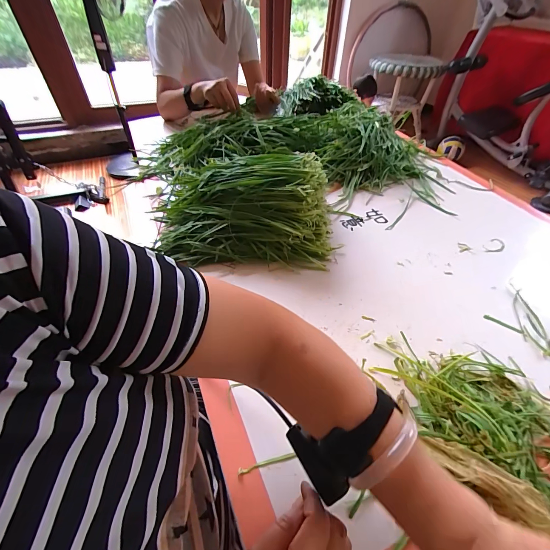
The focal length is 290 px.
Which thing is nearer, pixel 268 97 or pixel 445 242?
pixel 445 242

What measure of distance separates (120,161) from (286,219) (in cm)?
233.5

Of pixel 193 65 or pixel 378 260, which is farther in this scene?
pixel 193 65

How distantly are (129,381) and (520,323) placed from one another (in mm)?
535

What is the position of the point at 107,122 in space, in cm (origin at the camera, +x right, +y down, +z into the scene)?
(-129.1, -117.6, 223.8)

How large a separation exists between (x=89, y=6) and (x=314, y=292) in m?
2.10

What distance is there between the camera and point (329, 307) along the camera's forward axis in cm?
45.0

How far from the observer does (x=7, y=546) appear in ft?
0.45

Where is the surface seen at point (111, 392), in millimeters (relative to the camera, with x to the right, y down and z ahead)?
(-104, 75, 185)

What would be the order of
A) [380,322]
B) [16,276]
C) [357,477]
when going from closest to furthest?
[16,276]
[357,477]
[380,322]

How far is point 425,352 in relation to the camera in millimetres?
403

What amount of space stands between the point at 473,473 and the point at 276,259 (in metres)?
0.36

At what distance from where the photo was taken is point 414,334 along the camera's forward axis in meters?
0.42

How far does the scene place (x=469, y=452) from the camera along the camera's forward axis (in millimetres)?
295

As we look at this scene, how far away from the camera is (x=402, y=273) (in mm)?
511

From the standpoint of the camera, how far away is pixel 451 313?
1.479 feet

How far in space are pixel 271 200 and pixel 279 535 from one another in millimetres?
420

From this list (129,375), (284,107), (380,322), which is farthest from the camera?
(284,107)

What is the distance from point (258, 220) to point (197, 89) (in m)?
0.55

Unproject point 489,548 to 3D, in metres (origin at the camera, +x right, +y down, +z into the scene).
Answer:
(0.147, 0.188, 0.200)

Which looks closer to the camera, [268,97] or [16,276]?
[16,276]

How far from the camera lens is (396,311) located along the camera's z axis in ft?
1.47

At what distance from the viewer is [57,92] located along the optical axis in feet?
6.69
